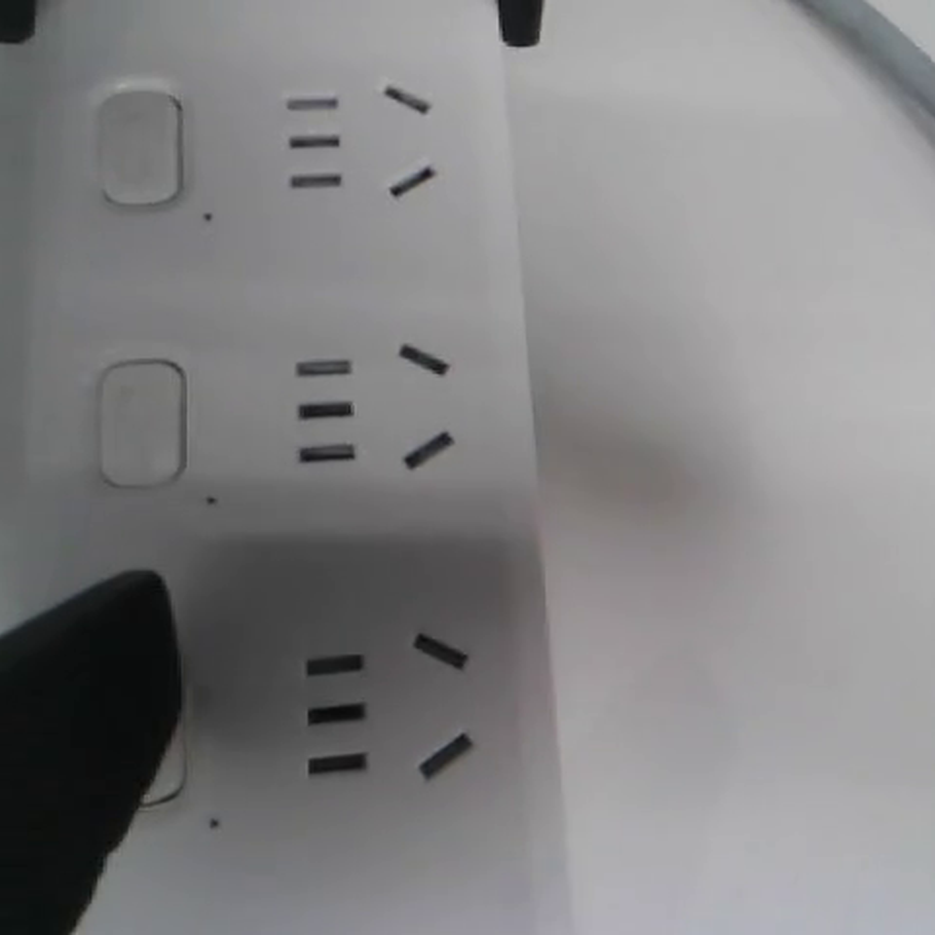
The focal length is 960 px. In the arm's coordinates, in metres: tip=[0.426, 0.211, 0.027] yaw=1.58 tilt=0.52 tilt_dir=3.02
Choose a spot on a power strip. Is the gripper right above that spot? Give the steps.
Power strip: at (363, 565)
Going straight down, the gripper lands at: (553, 683)
Gap right in the picture ≈ -0.027 m
Gap up in the picture ≈ 0.016 m
Picture right, in the arm's axes = (cos(yaw), sin(yaw)) = (cos(1.58), sin(1.58)) = (-0.009, 1.000)
Picture up, in the arm's axes = (-sin(yaw), cos(yaw)) = (-1.000, -0.009)
Move = gap right × picture right + gap up × picture up = -0.027 × (-0.009, 1.000) + 0.016 × (-1.000, -0.009) = (-0.016, -0.027) m
Goal = tip + move = (0.426, 0.211) + (-0.016, -0.027) = (0.410, 0.184) m
Length of the move = √((-0.016)² + (-0.027)²) = 0.031 m
Lined up (within 0.02 m)? 0.031 ≥ 0.02, so no
